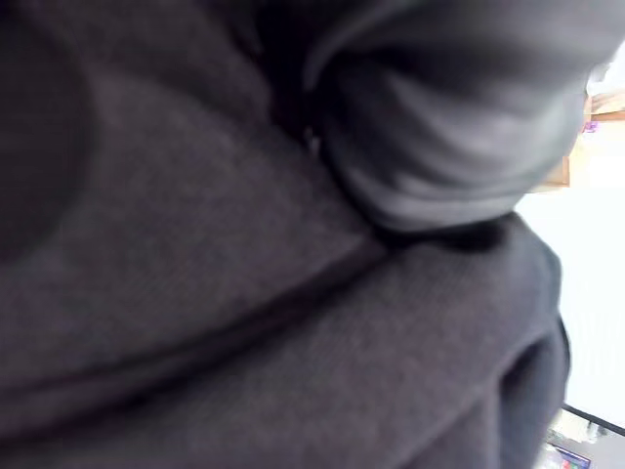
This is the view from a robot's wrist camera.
Prompt: how far away is the spot at (x=513, y=180) from the camera in this shot
[centimetres]
Response: 6.1

Prompt: Distance from the spot at (x=363, y=104) to the spot at (x=527, y=239) in centimetres?
Response: 4.3

Prompt: Say how far the spot at (x=150, y=428) is from the spot at (x=513, y=180). [centimetres]
Response: 8.2

Prompt: Is the spot at (x=600, y=65) more distant from the camera than 3 cm?
Response: Yes.

Prompt: What is the depth value of the spot at (x=363, y=104) in centimetres?
Response: 5.3

Prompt: What is the distance between the camera and the spot at (x=527, y=239) in centimetres?
Response: 6.0

